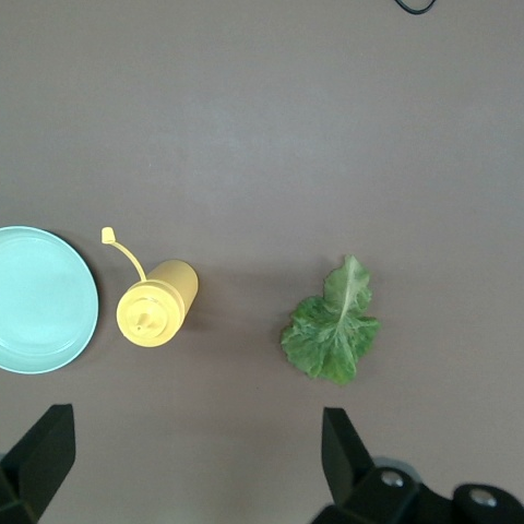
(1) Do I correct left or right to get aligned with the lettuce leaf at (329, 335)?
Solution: Right.
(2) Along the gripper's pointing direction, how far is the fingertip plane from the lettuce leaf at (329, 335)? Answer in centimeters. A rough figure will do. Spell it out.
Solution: Thirty-eight centimetres.
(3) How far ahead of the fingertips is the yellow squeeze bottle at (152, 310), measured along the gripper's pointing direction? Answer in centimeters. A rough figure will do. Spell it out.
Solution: Twenty-three centimetres.
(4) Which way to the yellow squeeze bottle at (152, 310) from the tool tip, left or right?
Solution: Left.
